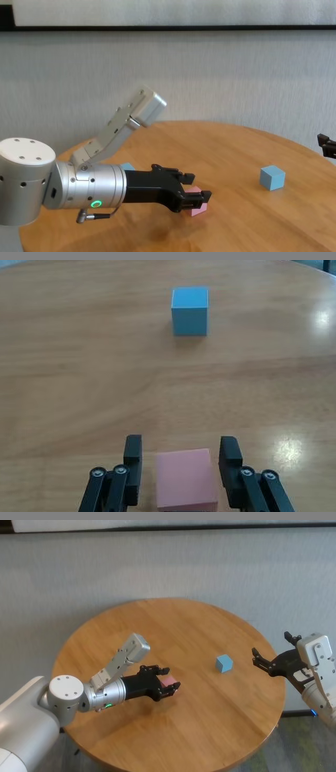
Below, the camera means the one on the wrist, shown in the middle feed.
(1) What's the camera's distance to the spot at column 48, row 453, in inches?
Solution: 9 in.
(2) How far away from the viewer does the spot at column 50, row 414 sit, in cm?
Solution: 25 cm.
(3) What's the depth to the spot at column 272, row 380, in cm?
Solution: 26 cm.
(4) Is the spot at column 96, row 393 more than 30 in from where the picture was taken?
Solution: Nope.
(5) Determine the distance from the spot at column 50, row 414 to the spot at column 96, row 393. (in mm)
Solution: 37 mm.
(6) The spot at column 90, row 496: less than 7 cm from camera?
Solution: Nope.
